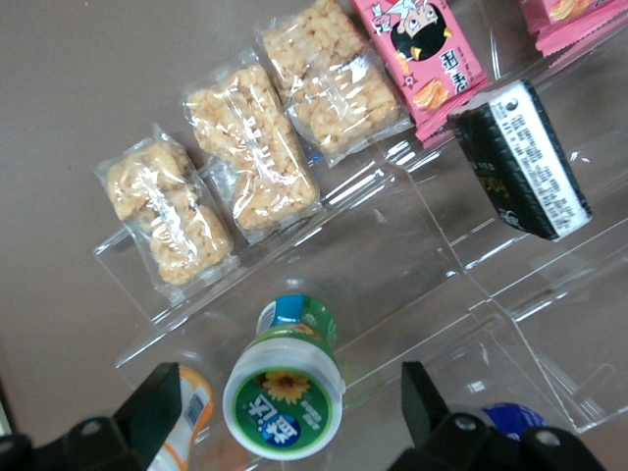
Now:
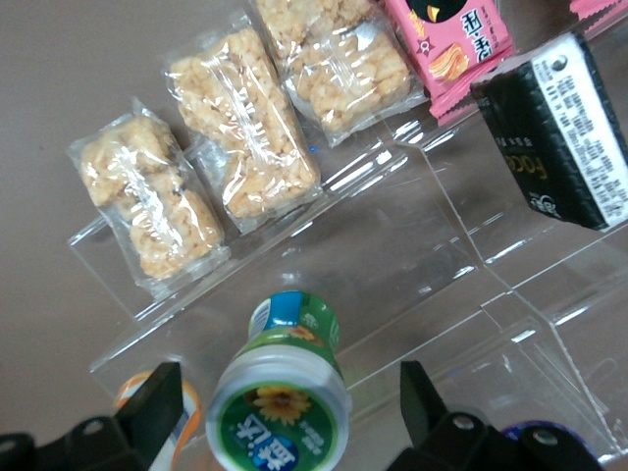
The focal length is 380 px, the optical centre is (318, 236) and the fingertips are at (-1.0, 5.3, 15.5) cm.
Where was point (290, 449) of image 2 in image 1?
[293, 425]
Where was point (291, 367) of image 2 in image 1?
[293, 355]
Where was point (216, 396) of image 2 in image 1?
[230, 382]
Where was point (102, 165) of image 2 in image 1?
[126, 184]
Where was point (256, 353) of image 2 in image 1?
[263, 345]
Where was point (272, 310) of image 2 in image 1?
[277, 310]
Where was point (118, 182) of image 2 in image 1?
[140, 198]
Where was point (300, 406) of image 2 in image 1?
[301, 388]
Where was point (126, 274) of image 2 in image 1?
[145, 280]
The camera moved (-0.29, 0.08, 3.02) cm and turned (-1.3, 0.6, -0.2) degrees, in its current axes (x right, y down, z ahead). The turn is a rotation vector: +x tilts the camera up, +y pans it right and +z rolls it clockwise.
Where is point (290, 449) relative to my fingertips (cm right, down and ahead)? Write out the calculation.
In image 1: (293, 425)
Lens distortion: small
Corrected for the turn = (293, 425) rotated by (1.3, -0.6, 0.2) degrees = (289, 414)
Parallax in y = 414 - 449 = -35 px
Pixels from centre = 414 - 236 = 178 px
Depth = (focal length * move down - pixels from centre * move ahead) / parallax = (380 * 0.08 - 178 * 3.02) / (-35) = (30.4 - 537.56) / (-35) = -507.16 / (-35) = 14.5 cm
Right of the camera ~ -1.1 cm
Down from the camera ~ 8.3 cm
Offset = (right, down, depth) - fingertips = (-1.1, 8.3, 14.5) - (-1.0, 5.3, 15.5) = (-0.1, 3.0, -1.0) cm
Is that point where the fingertips would close? no
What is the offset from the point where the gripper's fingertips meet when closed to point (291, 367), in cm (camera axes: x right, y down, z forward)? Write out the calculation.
In image 1: (293, 355)
Lens distortion: small
Corrected for the turn = (293, 355) rotated by (1.3, -0.6, 0.2) degrees = (289, 346)
Parallax in y = 346 - 367 = -21 px
Pixels from centre = 346 - 236 = 110 px
Depth = (focal length * move down - pixels from centre * move ahead) / parallax = (380 * 0.08 - 110 * 3.02) / (-21) = (30.4 - 332.2) / (-21) = -301.8 / (-21) = 14.4 cm
Right of the camera = (x - centre x) * depth / focal length = (291 - 318) * 14.4 / 380 = -1.0 cm
Down from the camera = (y - centre y) * depth / focal length = (367 - 236) * 14.4 / 380 = 5.0 cm
Offset = (right, down, depth) - fingertips = (-1.0, 5.0, 14.4) - (-1.0, 5.3, 15.5) = (0.0, -0.3, -1.1) cm
Is that point where the fingertips would close? yes
